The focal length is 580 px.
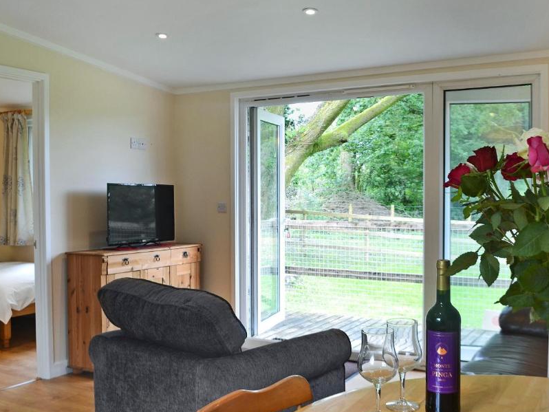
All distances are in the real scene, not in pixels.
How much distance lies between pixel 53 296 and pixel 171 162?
1.89 m

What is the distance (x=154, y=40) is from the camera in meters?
4.19

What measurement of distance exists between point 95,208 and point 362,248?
12.5 ft

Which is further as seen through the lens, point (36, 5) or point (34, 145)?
point (34, 145)

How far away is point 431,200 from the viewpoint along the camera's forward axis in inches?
177

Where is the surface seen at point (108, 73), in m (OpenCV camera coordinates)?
(-1.42, -1.13, 4.88)

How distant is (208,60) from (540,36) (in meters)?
2.43

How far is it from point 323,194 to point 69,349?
435 centimetres

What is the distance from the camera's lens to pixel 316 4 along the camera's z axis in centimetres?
341

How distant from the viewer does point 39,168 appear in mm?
4266

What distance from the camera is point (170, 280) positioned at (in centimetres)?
497

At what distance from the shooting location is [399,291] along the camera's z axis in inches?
287

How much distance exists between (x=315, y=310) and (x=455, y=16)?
15.5ft

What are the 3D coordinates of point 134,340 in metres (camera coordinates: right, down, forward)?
(-0.63, 0.60, 2.56)

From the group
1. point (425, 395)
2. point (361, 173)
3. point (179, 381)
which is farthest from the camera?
point (361, 173)

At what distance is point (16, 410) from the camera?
3.60 meters

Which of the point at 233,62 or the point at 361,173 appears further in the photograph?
the point at 361,173

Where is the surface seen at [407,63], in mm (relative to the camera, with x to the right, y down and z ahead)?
(1057, -1132, 4606)

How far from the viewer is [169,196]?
5274mm

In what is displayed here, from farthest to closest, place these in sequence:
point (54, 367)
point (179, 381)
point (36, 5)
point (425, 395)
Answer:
point (54, 367)
point (36, 5)
point (179, 381)
point (425, 395)

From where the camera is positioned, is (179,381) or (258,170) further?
(258,170)

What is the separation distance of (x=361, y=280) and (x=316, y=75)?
3.32 m

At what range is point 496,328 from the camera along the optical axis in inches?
173
